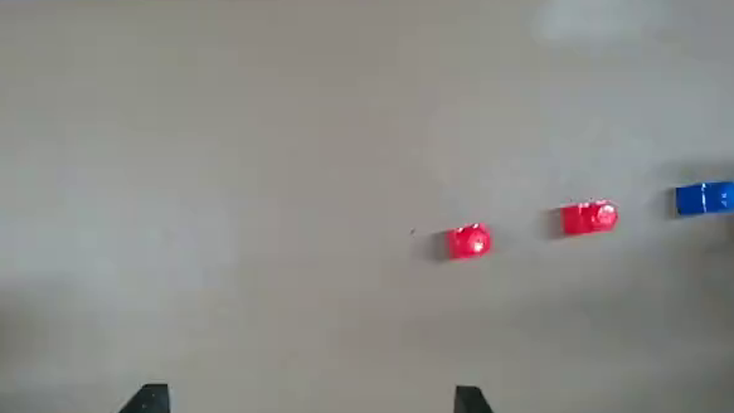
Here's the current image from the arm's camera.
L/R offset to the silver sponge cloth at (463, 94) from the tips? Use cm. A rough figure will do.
I can't tell, because I don't see any silver sponge cloth.
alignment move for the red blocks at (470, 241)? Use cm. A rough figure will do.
right: 13 centimeters, up: 0 centimeters
